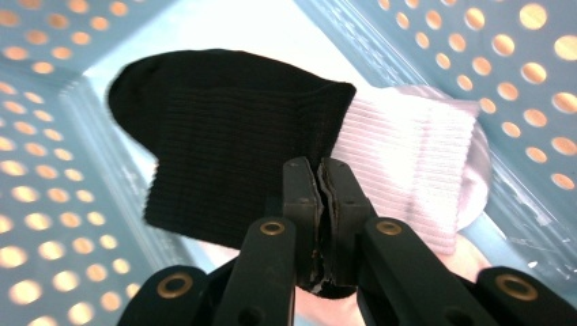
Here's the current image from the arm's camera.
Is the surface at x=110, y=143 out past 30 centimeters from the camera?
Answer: Nope.
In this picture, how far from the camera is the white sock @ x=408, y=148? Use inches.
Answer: 5.4 inches.
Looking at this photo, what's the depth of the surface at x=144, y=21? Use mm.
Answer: 196 millimeters.
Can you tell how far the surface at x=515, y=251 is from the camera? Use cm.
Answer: 14.5 centimeters.
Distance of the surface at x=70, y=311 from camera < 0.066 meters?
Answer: Nope.
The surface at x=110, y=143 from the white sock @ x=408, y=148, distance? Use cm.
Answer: 17.8 centimeters.
